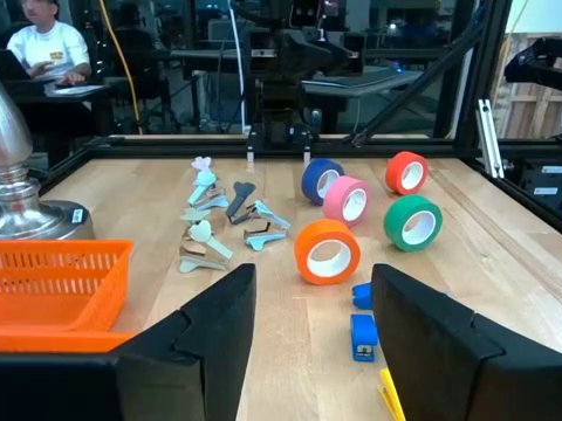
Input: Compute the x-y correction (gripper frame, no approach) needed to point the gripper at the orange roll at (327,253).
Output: The in-plane displacement from the gripper axis to the orange roll at (327,253) amounts to 40 millimetres to the right and 115 millimetres down.
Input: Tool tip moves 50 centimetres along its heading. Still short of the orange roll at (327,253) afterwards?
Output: no
